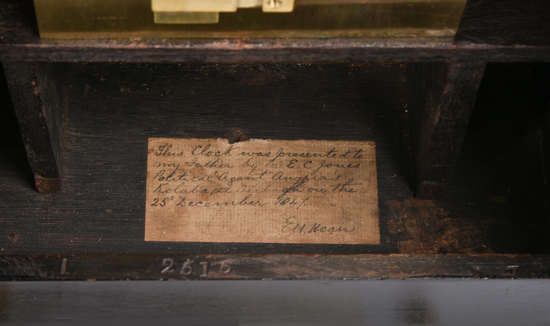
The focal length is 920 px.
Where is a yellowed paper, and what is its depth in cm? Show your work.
Pixel: (260, 191)
Endpoints: (147, 189), (376, 193)
Size in the image = sqrt((376 - 147)**2 + (193 - 189)**2) = 229 px
Real size ~ 10.3 cm
Depth = focal length * real size / size in the image = 920 * 10.3 / 229 = 41.4 cm
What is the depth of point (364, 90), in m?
0.428
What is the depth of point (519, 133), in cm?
42.8
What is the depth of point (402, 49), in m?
0.340
